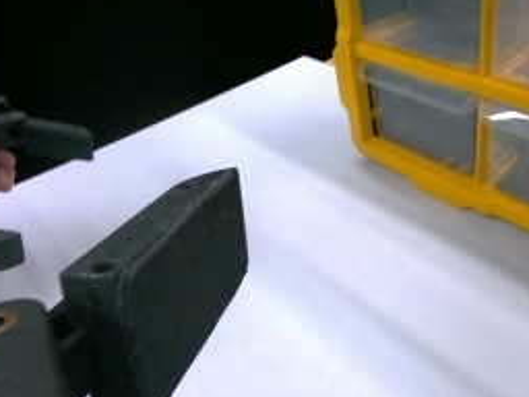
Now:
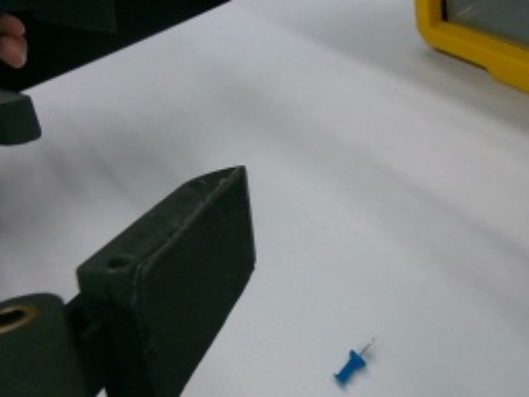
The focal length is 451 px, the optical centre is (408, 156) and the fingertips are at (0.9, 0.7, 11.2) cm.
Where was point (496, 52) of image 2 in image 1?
[415, 166]
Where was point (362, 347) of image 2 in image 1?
out of view
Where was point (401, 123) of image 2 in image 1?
[334, 227]
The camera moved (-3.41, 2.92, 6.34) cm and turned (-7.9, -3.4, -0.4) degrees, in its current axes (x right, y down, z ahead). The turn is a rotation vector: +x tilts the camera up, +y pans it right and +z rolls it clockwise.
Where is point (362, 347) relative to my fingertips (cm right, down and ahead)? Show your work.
Same point in image 1: out of view, so can't triangulate
Depth by eye ≈ 19.9 cm
Right of the camera = (x - centre x) * depth / focal length = (362 - 408) * 19.9 / 451 = -2.0 cm
Down from the camera = (y - centre y) * depth / focal length = (347 - 156) * 19.9 / 451 = 8.4 cm
Offset = (right, down, depth) - fingertips = (-2.0, 8.4, 19.9) - (0.9, 0.7, 11.2) = (-2.9, 7.7, 8.7) cm
Between the fingers? no
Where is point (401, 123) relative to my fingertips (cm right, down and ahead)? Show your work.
Same point in image 1: (334, 227)
Lens distortion: small
Corrected for the turn = (334, 227) rotated by (7.9, 3.4, 0.4) degrees = (362, 164)
Shift in y = 164 - 123 = 41 px
Pixels from centre = 164 - 156 = 8 px
Depth = (focal length * move down - pixels from centre * move ahead) / shift = (451 * 2.92 - 8 * 6.34) / 41 = (1316.92 - 50.72) / 41 = 1266.2 / 41 = 30.9 cm
Right of the camera = (x - centre x) * depth / focal length = (401 - 408) * 30.9 / 451 = -0.5 cm
Down from the camera = (y - centre y) * depth / focal length = (123 - 156) * 30.9 / 451 = -2.3 cm
Offset = (right, down, depth) - fingertips = (-0.5, -2.3, 30.9) - (0.9, 0.7, 11.2) = (-1.4, -3.0, 19.7) cm
Between the fingers? no
